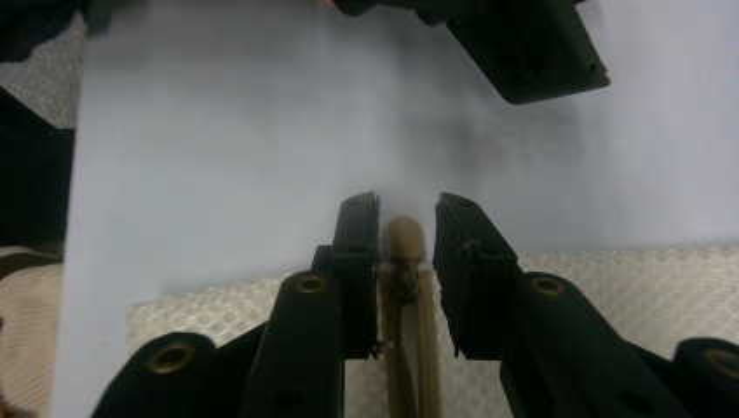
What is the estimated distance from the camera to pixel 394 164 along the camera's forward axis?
129mm

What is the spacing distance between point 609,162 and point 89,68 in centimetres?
18.8

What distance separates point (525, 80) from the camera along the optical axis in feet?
0.321

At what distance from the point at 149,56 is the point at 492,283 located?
0.143 metres

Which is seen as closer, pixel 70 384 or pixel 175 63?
pixel 70 384

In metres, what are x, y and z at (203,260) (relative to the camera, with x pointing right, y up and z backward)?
(-0.053, -0.017, -0.122)

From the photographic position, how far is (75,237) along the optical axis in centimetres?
12.4

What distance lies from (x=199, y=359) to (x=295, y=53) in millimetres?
116

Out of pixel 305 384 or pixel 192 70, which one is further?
pixel 192 70

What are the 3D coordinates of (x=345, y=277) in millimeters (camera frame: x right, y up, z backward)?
(-4, -13, -72)

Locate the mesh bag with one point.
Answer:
[610,288]

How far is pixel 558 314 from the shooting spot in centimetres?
5.5

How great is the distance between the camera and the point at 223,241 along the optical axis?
123mm

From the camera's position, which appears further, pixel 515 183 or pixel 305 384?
pixel 515 183

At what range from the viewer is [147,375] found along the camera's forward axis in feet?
0.167

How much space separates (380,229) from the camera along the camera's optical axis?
12.4 centimetres

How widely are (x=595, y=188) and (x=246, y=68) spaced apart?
129mm

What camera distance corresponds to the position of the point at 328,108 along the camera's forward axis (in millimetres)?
134
